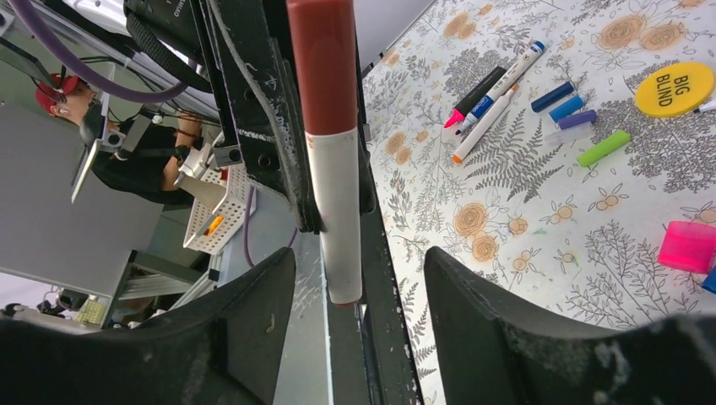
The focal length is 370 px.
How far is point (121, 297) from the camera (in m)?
2.129
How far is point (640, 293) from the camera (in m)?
0.258
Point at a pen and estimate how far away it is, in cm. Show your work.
Pixel: (501, 105)
Edges: (454, 160), (516, 85)
Size in the image = √((516 - 454)² + (160 - 85)²) = 97 px
Physical size ≈ 11.3 cm
Distance = focal length × physical size / size in the image = 370 × 11.3 / 97 = 43.1 cm
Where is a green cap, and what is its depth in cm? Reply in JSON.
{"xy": [617, 139], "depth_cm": 30.8}
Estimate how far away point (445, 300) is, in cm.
11.0
